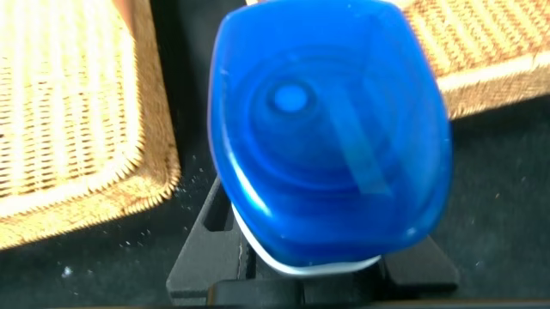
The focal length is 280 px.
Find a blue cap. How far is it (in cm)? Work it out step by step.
Location: (329, 133)
Edge pixels: (209, 141), (446, 117)
Size in pixels = sqrt((446 - 209)^2 + (141 - 117)^2) = 238 px
Physical size: about 5.1 cm
Depth = focal length * physical size / size in pixels = 280 * 5.1 / 238 = 6.0 cm
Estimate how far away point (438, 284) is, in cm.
6.6
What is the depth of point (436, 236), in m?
0.191
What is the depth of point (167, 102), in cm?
22.2
